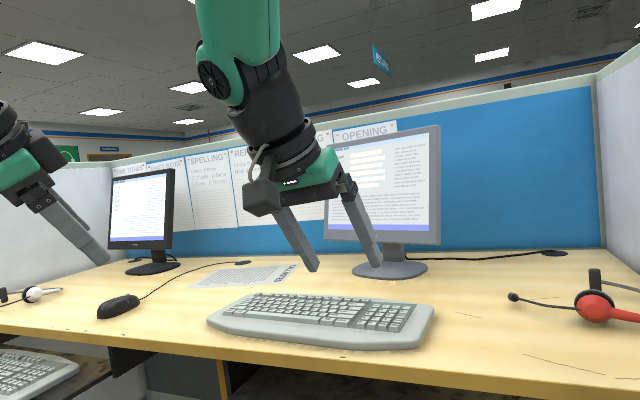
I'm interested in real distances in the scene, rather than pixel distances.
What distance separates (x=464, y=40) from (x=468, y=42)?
169mm

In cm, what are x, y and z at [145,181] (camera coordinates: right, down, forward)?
(-63.1, -6.7, 133.1)

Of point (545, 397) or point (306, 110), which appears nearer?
point (545, 397)

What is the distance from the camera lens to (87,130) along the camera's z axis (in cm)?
857.9

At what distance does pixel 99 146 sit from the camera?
8817mm

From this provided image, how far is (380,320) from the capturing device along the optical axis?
62.9 cm

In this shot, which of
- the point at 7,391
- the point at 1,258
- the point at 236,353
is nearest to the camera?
the point at 236,353

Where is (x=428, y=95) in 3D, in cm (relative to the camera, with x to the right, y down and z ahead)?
(247.4, -238.3, 840.3)

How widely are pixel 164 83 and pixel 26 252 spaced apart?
17.639ft

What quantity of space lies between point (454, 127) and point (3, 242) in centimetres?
154.3

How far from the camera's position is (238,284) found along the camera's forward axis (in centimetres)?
103.3

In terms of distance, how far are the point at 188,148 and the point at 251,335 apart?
1005mm

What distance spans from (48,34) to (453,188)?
14.946 feet

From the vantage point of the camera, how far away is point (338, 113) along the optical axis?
9.310 metres

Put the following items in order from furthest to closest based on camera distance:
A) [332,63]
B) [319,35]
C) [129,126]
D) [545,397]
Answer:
[129,126]
[332,63]
[319,35]
[545,397]

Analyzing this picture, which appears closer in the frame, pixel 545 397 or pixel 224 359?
pixel 545 397

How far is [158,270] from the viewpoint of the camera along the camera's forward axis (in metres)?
1.304

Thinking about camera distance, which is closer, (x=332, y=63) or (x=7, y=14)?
(x=7, y=14)

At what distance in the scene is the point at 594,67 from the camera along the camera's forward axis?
7134 millimetres

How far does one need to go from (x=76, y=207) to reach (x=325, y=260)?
1.080 m

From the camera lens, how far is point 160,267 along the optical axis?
133.0cm

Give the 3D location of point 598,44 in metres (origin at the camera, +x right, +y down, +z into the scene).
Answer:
(5.225, -2.917, 6.914)

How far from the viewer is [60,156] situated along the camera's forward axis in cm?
37.8
